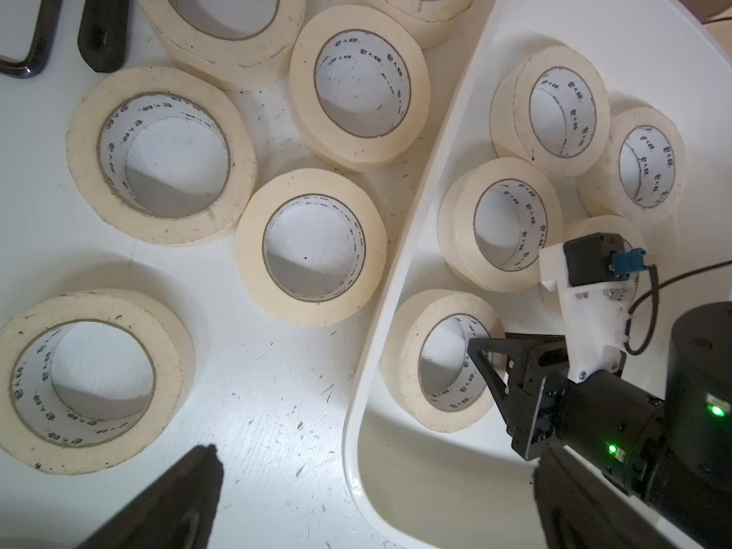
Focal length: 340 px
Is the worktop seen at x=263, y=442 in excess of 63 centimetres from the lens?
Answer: no
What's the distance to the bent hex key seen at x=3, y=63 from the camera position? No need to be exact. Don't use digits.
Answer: twenty-four centimetres
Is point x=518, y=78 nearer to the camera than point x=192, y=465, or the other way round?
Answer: point x=192, y=465
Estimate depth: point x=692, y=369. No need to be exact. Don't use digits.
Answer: fifteen centimetres
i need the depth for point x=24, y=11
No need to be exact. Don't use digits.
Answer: twenty-five centimetres
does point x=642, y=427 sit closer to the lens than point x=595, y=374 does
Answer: yes
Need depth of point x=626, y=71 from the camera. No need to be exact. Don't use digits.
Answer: thirty-four centimetres
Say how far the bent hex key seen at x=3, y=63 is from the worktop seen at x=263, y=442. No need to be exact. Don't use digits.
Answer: thirty-two centimetres
